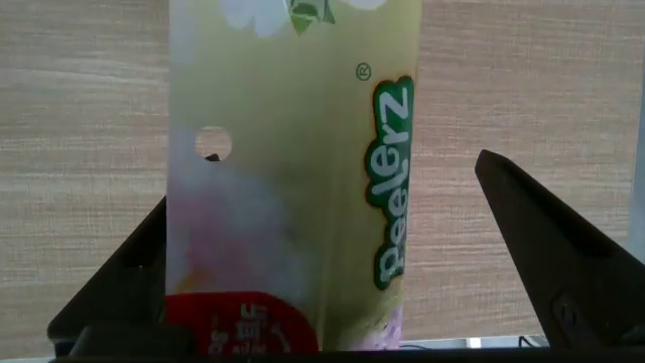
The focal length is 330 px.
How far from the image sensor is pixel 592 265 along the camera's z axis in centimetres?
7.4

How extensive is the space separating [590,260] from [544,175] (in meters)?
0.204

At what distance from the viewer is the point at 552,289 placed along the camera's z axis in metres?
0.084

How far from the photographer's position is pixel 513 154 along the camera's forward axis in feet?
0.793

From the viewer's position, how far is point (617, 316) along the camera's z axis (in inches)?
2.62

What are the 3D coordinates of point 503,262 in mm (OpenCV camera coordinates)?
(140, 62, 248)

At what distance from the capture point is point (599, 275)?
0.236 ft

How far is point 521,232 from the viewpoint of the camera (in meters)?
0.097

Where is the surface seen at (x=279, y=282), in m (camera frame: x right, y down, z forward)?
(-0.008, 0.022, 0.072)

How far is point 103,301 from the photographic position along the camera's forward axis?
6.7 centimetres

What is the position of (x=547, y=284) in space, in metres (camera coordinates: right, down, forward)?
(0.061, 0.028, 0.086)

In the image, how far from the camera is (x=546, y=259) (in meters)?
0.087

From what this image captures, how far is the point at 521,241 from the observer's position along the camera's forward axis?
9.7 centimetres
